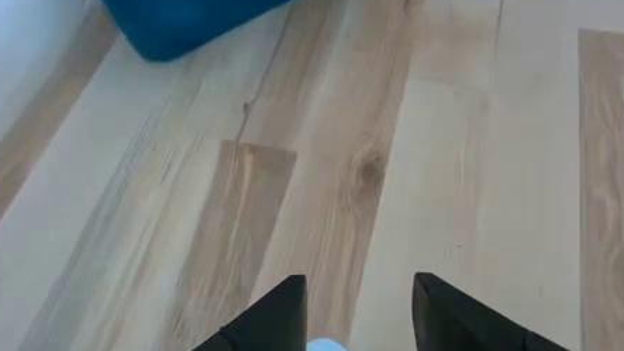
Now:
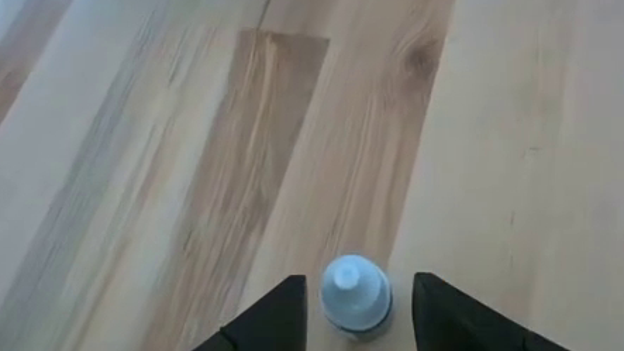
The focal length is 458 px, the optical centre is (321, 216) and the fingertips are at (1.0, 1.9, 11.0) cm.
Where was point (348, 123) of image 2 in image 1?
[313, 223]
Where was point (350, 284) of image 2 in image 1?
out of view
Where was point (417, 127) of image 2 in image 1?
[369, 229]
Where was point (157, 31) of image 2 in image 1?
[150, 137]
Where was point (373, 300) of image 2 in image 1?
out of view
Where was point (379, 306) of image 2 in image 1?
out of view
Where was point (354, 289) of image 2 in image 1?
out of view
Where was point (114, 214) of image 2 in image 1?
[111, 298]
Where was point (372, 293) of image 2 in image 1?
out of view
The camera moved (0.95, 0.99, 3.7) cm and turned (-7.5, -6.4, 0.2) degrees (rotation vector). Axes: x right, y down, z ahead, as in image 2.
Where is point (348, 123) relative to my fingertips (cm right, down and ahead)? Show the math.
In image 1: (313, 223)
Lens distortion: small
Corrected for the turn = (313, 223) rotated by (7.5, 6.4, -0.2) degrees = (364, 163)
Parallax in y = 163 − 123 = 40 px
Pixels from centre = 163 − 216 = -53 px
Depth = (focal length × move down − pixels from centre × move ahead) ÷ parallax = (458 × 0.99 − (-53) × 3.7) ÷ 40 = (453.42 − (-196.1)) ÷ 40 = 649.52 ÷ 40 = 16.2 cm
Right of the camera = (x − centre x) × depth ÷ focal length = (348 − 321) × 16.2 ÷ 458 = 1.0 cm
Down from the camera = (y − centre y) × depth ÷ focal length = (123 − 216) × 16.2 ÷ 458 = -3.3 cm
From the fingertips = (right, down, depth) − fingertips = (1.0, -3.3, 16.2) − (1.0, 1.9, 11.0) = (0.0, -5.2, 5.2) cm
Between the fingers? no
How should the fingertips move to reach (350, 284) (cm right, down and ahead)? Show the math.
In image 1: out of view, so can't triangulate
Depth by eye ≈ 11.6 cm
Right of the camera = (x − centre x) × depth ÷ focal length = (350 − 321) × 11.6 ÷ 458 = 0.7 cm
Down from the camera = (y − centre y) × depth ÷ focal length = (284 − 216) × 11.6 ÷ 458 = 1.7 cm
From the fingertips = (right, down, depth) − fingertips = (0.7, 1.7, 11.6) − (1.0, 1.9, 11.0) = (-0.3, -0.2, 0.6) cm
Between the fingers? maybe
